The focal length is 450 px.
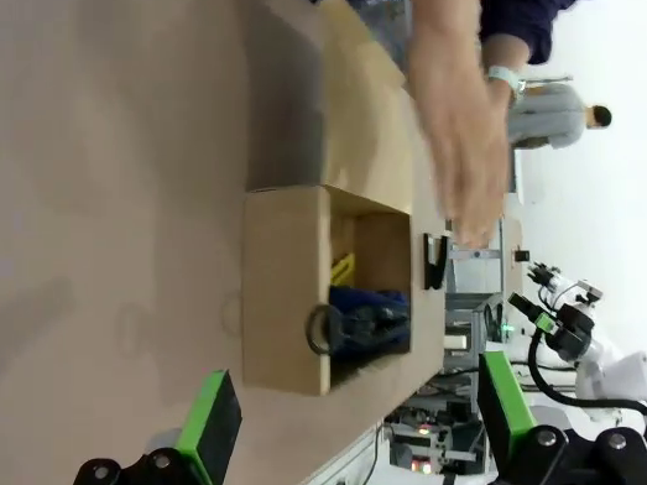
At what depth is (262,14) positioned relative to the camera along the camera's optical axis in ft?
1.434

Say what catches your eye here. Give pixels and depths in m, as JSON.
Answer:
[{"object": "box", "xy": [285, 290], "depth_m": 0.389}, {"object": "yellow utility knife", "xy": [342, 267], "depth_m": 0.574}, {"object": "pouch", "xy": [370, 317], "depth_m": 0.391}]

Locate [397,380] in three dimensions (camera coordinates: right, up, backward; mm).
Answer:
(130, -245, -763)

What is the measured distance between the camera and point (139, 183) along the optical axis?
0.306m

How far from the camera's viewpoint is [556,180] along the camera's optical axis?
3690mm

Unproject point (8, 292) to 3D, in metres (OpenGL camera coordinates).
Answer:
(-0.183, -0.028, -0.214)

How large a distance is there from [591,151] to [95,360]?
4.234 m

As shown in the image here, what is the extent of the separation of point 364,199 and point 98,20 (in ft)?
1.017

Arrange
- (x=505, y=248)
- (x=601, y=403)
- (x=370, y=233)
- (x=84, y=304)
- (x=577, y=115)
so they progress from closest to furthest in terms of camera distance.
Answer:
(x=84, y=304) < (x=370, y=233) < (x=601, y=403) < (x=505, y=248) < (x=577, y=115)

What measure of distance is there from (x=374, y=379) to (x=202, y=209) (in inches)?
16.83

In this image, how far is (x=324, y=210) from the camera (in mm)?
379

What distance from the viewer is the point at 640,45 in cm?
314.3

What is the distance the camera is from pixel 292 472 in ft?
1.528

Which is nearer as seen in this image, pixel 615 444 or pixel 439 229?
pixel 615 444

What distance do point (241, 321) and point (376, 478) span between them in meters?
0.692

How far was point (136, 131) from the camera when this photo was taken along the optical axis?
0.999ft

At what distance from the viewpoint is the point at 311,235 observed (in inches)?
14.80

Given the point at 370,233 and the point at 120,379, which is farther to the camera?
the point at 370,233
